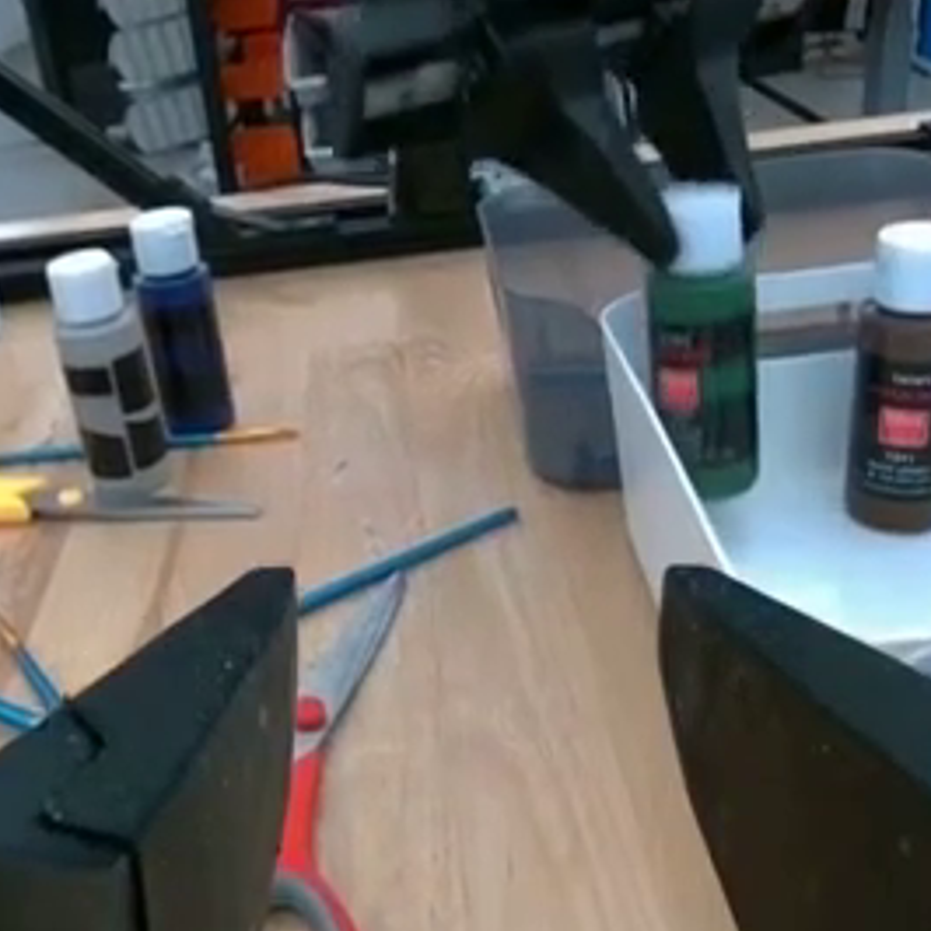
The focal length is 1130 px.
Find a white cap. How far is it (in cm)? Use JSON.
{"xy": [925, 250], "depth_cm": 34.2}
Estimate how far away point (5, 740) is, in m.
0.345
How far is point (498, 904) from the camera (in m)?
0.272
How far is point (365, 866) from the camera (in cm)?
28.6
